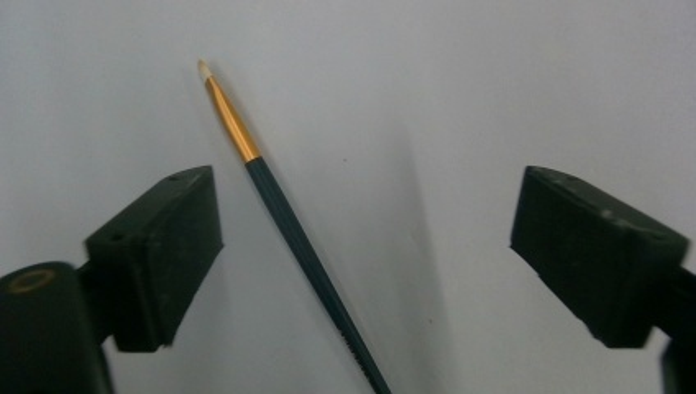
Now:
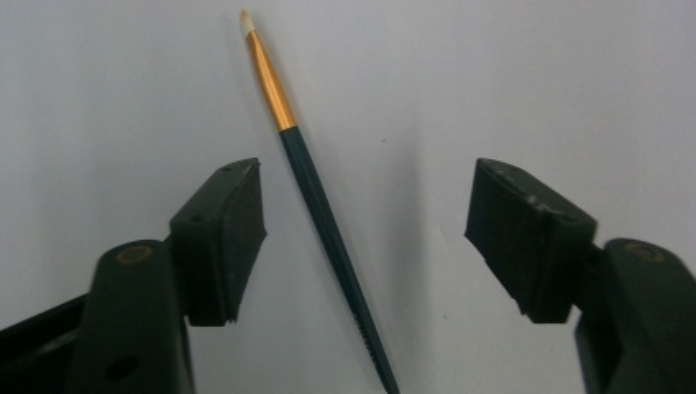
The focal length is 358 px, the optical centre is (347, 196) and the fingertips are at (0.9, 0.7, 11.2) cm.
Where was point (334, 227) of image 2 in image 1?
[308, 246]
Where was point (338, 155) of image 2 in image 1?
[305, 178]
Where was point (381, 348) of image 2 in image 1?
[375, 368]
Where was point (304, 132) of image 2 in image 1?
[269, 161]
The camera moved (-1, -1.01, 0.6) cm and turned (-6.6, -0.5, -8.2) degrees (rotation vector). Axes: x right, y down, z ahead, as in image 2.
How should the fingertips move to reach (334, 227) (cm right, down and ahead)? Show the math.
In image 1: (308, 246)
Lens distortion: small
With the camera's turn undone = (308, 246) rotated by (6.6, 0.5, 8.2) degrees = (308, 199)
Shift in y = 199 - 227 = -28 px
Pixels from centre = 199 - 196 = 3 px
Depth = (focal length × move down - pixels from centre × move ahead) / shift = (358 × (-1.01) - 3 × 0.6) / (-28) = (-361.58 - 1.8) / (-28) = -363.38 / (-28) = 13.0 cm
Right of the camera = (x - centre x) × depth / focal length = (334 - 347) × 13.0 / 358 = -0.5 cm
Down from the camera = (y - centre y) × depth / focal length = (227 - 196) × 13.0 / 358 = 1.1 cm
Offset = (right, down, depth) - fingertips = (-0.5, 1.1, 13.0) - (0.9, 0.7, 11.2) = (-1.4, 0.4, 1.8) cm
Is that point where the fingertips would close? no
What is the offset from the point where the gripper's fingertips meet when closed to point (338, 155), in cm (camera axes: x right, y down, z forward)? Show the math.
In image 1: (305, 178)
Lens distortion: small
With the camera's turn undone = (305, 178) rotated by (6.6, 0.5, 8.2) degrees = (314, 131)
Shift in x = 314 - 338 = -24 px
Pixels from centre = 314 - 347 = -33 px
Depth = (focal length × move right - pixels from centre × move ahead) / shift = (358 × (-1) - (-33) × 0.6) / (-24) = (-358 - (-19.8)) / (-24) = -338.2 / (-24) = 14.1 cm
Right of the camera = (x - centre x) × depth / focal length = (338 - 347) × 14.1 / 358 = -0.4 cm
Down from the camera = (y - centre y) × depth / focal length = (155 - 196) × 14.1 / 358 = -1.6 cm
Offset = (right, down, depth) - fingertips = (-0.4, -1.6, 14.1) - (0.9, 0.7, 11.2) = (-1.3, -2.3, 2.9) cm
Is that point where the fingertips would close? no
